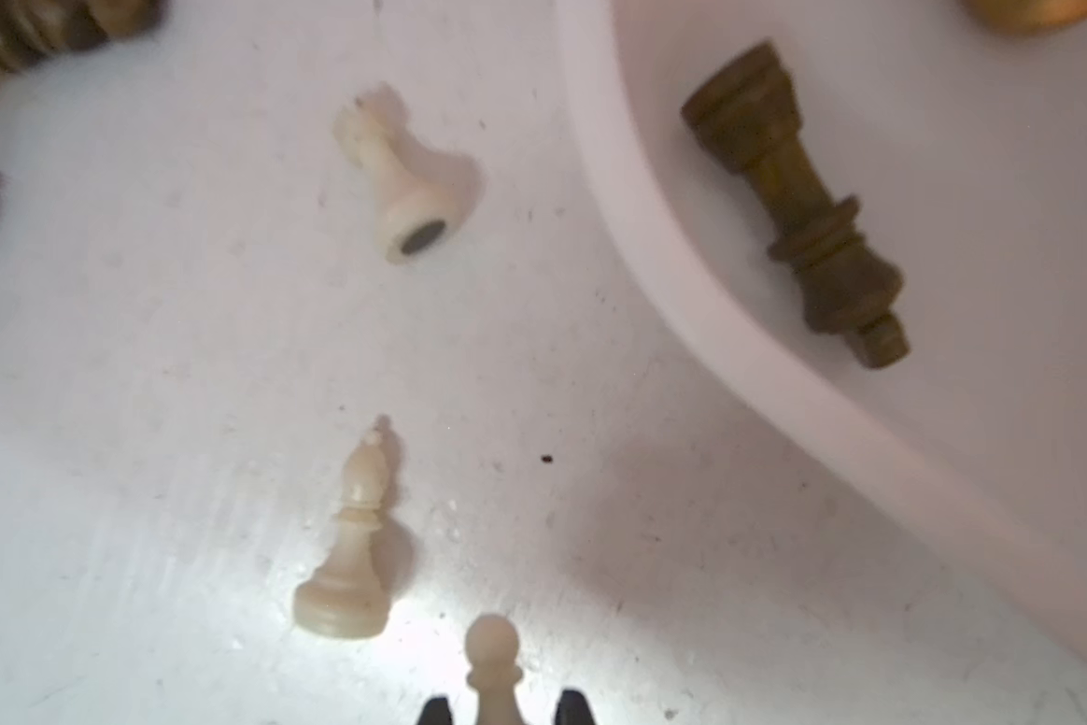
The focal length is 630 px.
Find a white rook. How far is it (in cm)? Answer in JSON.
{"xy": [402, 177], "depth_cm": 12.5}
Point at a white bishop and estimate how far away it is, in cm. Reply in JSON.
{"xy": [354, 549], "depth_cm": 13.2}
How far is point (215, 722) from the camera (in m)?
0.146
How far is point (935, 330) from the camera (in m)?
0.120
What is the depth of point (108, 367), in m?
0.143
